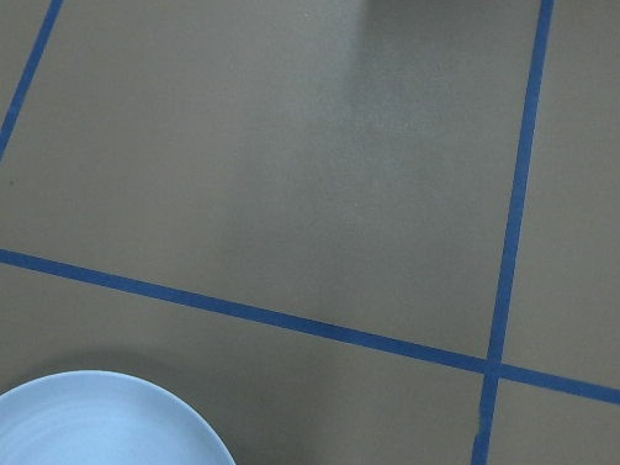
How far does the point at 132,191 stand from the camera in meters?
0.43

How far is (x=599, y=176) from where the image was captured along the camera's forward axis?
17.35 inches

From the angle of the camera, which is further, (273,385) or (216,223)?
(216,223)

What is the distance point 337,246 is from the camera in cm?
42.6

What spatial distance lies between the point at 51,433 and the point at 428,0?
0.44m

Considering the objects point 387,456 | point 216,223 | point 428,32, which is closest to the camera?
point 387,456

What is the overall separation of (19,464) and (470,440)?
1.013 feet

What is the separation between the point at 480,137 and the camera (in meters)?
0.45

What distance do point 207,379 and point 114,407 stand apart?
0.07 m

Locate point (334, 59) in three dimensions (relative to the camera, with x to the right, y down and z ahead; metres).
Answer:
(0.020, -0.140, 0.465)

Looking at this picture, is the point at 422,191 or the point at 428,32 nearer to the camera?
the point at 422,191

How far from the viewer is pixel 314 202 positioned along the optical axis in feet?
1.42

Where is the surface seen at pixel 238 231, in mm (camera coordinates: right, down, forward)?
(-54, -1, 428)

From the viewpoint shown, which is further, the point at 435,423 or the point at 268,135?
the point at 268,135

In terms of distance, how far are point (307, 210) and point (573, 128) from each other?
0.21 meters

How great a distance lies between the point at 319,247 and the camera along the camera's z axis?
0.43m

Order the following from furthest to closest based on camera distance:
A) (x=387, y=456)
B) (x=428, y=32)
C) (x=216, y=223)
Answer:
(x=428, y=32) > (x=216, y=223) > (x=387, y=456)

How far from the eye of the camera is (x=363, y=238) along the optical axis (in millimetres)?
427

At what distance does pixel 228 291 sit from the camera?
1.367ft

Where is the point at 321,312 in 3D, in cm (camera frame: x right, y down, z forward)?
(0.8, 5.8, 41.4)

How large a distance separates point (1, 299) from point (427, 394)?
0.32m

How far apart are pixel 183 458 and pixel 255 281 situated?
0.429ft

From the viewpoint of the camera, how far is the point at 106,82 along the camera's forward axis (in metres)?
0.46
